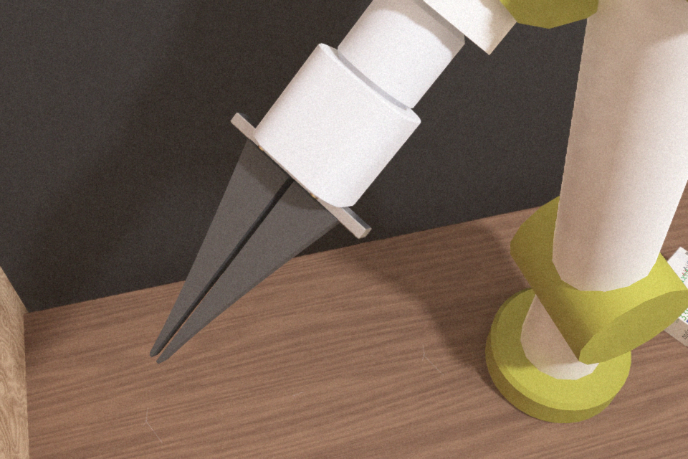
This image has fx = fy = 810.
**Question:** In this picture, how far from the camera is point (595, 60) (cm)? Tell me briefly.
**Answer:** 37.9cm.

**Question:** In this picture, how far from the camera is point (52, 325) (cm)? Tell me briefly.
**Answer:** 71.1cm.

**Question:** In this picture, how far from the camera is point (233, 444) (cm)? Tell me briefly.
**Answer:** 65.2cm.

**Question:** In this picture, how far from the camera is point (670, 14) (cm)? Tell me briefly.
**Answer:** 32.6cm.

